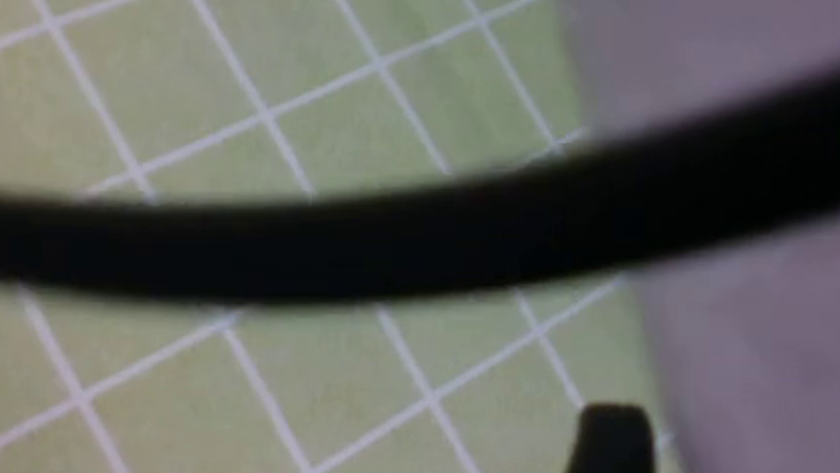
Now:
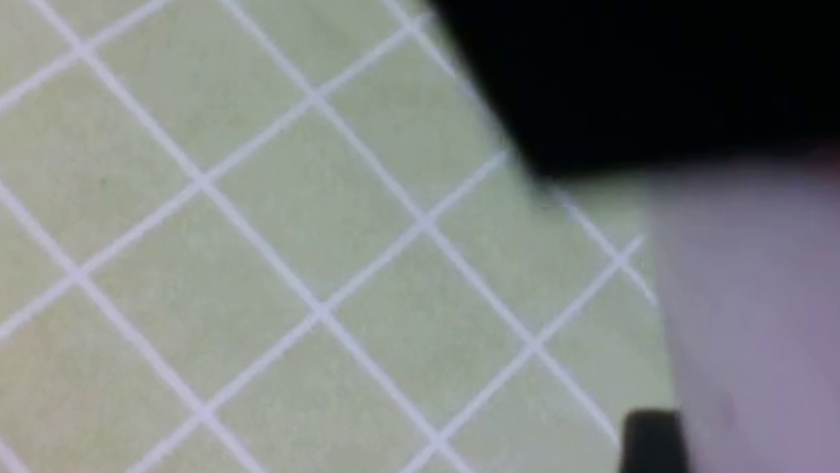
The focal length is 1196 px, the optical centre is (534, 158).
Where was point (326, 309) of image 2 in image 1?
[437, 398]
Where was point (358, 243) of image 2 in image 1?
[475, 341]
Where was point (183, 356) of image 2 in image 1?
[301, 418]
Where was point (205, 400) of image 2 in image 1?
[314, 464]
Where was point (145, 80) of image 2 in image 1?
[314, 153]
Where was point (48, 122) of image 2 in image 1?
[223, 176]
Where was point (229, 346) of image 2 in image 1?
[344, 416]
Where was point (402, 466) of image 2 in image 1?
out of view
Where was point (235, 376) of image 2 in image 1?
[344, 446]
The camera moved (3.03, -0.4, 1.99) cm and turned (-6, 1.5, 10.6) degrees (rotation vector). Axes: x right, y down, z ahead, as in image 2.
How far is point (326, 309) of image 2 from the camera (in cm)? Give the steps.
In image 1: (437, 398)
Lens distortion: small
With the camera's turn undone = (437, 398) rotated by (6, -1.5, -10.6) degrees = (441, 287)
Shift in x = 441 - 326 = 115 px
Pixels from centre = 441 - 534 = -93 px
Depth = (focal length * move right - pixels from centre * move ahead) / shift = (1196 * 3.03 - (-93) * 1.99) / 115 = (3623.88 - (-185.07)) / 115 = 3808.95 / 115 = 33.1 cm
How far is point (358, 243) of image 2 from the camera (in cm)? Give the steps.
In image 1: (475, 341)
Lens distortion: small
With the camera's turn undone = (475, 341) rotated by (6, -1.5, -10.6) degrees = (467, 226)
Shift in x = 467 - 358 = 109 px
Pixels from centre = 467 - 534 = -67 px
Depth = (focal length * move right - pixels from centre * move ahead) / shift = (1196 * 3.03 - (-67) * 1.99) / 109 = (3623.88 - (-133.33)) / 109 = 3757.21 / 109 = 34.5 cm
